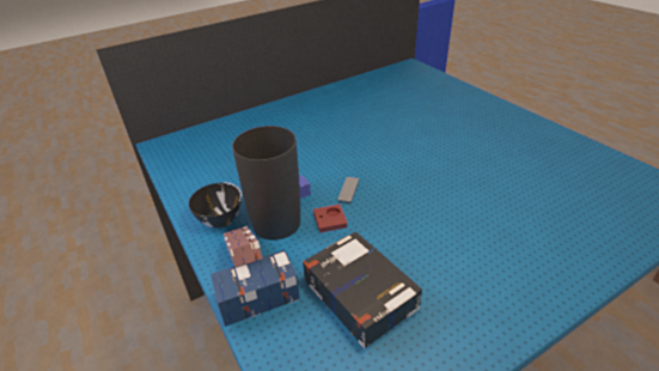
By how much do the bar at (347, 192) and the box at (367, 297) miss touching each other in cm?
around 13.8cm

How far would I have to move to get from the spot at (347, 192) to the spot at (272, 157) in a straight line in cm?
around 20.1cm

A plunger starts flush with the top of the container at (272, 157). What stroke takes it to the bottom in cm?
around 20.6cm

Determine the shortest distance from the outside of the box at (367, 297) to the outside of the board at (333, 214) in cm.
around 6.7cm

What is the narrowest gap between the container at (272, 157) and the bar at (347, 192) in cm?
around 9.3cm

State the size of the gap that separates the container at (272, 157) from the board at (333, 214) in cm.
around 2.9cm

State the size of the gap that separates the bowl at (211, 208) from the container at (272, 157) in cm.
around 1.6cm

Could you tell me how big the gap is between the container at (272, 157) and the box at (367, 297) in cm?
around 11.2cm

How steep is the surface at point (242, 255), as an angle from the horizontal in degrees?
around 59°

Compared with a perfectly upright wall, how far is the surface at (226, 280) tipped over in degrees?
around 90°

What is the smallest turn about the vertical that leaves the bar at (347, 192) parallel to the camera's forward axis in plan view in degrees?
around 17°

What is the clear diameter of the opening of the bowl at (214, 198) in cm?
around 11.0cm

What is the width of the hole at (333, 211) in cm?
around 3.0cm

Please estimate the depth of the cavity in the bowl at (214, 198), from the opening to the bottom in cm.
around 5.5cm

